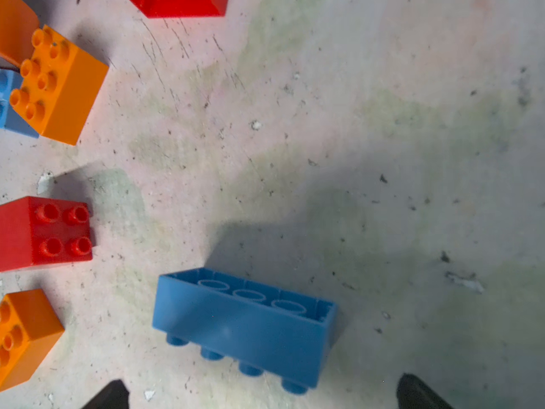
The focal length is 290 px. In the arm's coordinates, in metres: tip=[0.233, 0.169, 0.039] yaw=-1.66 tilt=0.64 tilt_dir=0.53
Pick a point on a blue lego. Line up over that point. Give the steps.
Blue lego: at (241, 328)
Spot straight below the gripper: (259, 386)
Gap right in the image: about -0.005 m
Gap up in the image: about 0.019 m
Image right, in the arm's axes = (cos(yaw), sin(yaw)) = (cos(-1.66), sin(-1.66)) = (-0.089, -0.996)
Image up, in the arm's axes = (-sin(yaw), cos(yaw)) = (0.996, -0.089)
Move = gap right * image right + gap up * image up = -0.005 * (-0.089, -0.996) + 0.019 * (0.996, -0.089) = (0.019, 0.003) m
Goal = tip + move = (0.233, 0.169) + (0.019, 0.003) = (0.252, 0.172) m
Distance to move = sqrt(0.019^2 + 0.003^2) = 0.019 m
Lined up before moving (within 0.02 m)? 0.019 < 0.02, so yes
